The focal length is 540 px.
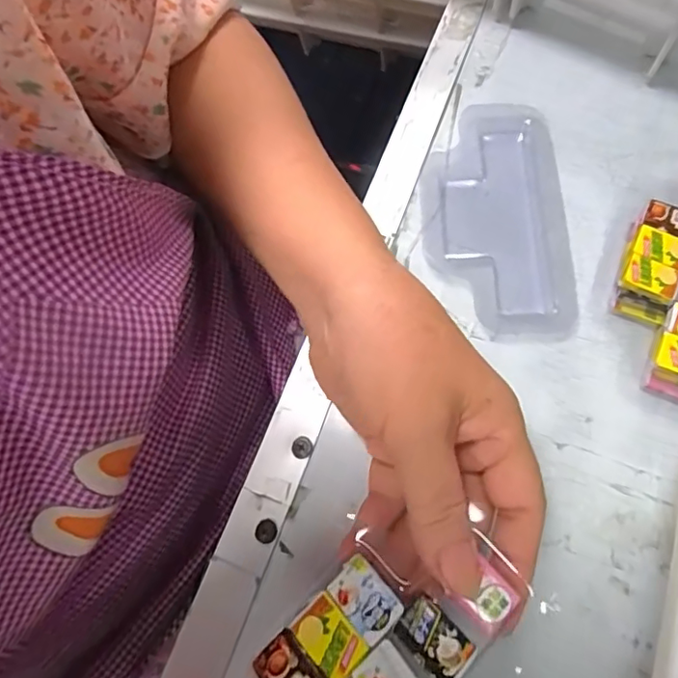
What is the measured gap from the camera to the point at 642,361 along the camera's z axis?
26.5cm

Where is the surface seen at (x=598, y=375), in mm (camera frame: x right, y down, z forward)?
(130, 17, 266)

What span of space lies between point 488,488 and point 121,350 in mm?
145

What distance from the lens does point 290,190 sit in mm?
229

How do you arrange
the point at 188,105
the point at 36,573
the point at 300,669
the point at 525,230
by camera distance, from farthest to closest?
the point at 525,230
the point at 188,105
the point at 36,573
the point at 300,669

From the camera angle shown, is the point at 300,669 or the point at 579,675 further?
the point at 579,675

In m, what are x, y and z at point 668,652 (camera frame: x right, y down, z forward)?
(0.108, 0.100, 0.182)

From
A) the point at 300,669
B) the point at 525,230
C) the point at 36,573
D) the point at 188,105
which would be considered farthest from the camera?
the point at 525,230

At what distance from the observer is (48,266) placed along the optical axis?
0.185 metres

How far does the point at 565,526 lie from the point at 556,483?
0.059 ft

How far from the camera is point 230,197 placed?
25.5 cm

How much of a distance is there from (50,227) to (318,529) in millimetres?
171

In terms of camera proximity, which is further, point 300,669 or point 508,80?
point 508,80

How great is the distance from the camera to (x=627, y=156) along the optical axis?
0.296 m

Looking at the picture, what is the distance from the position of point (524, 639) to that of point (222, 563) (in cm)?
13.5

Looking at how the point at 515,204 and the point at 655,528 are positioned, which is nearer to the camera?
the point at 655,528

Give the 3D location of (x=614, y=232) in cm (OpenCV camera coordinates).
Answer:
(15.1, -5.9, 28.1)

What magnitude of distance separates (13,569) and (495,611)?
17.6 cm

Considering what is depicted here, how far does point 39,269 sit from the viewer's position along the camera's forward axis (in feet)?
0.598

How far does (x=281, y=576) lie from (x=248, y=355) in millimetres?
116

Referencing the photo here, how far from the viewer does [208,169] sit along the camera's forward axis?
261 millimetres

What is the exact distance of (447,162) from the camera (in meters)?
0.301

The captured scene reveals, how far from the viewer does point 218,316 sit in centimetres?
31.1
